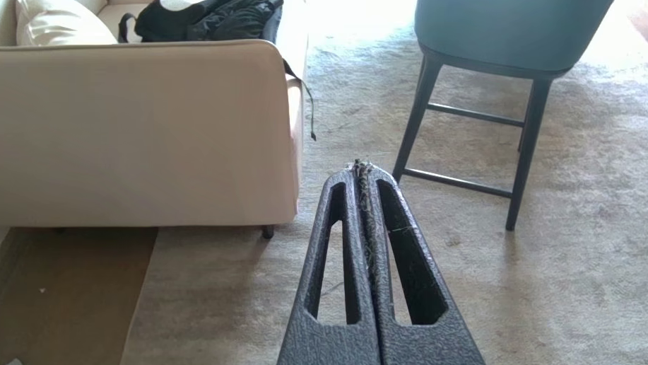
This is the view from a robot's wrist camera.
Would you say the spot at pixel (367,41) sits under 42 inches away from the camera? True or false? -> false
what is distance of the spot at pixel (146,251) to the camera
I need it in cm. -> 132.9 centimetres
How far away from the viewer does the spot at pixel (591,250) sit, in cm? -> 130.7 centimetres
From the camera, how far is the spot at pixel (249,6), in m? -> 1.299 metres
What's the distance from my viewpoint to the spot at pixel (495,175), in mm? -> 1508 millimetres
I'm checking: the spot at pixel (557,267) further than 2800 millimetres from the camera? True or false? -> false
